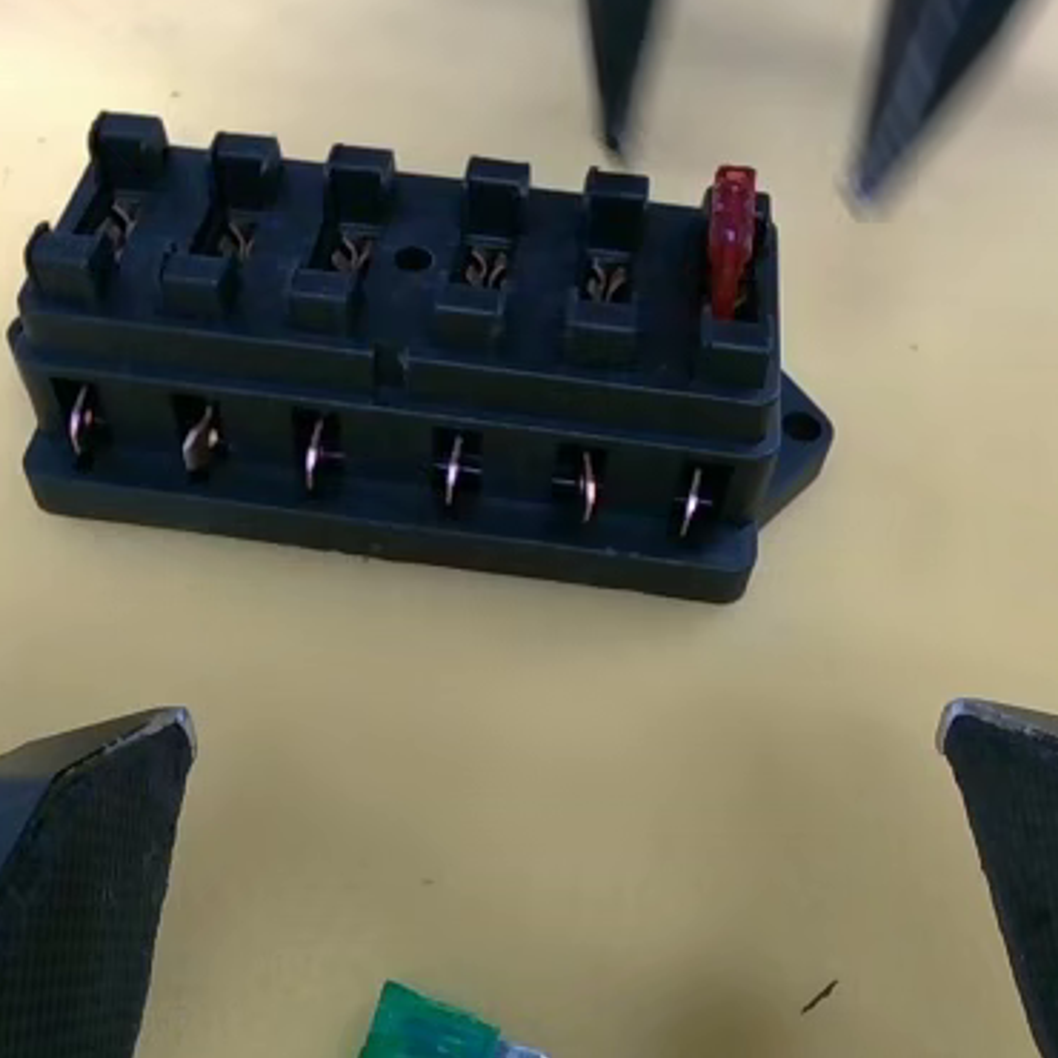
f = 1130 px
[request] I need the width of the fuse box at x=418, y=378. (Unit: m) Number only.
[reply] 0.050
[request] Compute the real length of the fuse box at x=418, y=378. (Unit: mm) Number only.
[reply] 101
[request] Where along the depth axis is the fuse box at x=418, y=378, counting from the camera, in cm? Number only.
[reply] 13.2
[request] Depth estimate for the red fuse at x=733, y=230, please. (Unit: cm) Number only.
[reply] 12.6
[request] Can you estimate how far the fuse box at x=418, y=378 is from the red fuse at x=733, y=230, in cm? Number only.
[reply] 3.9
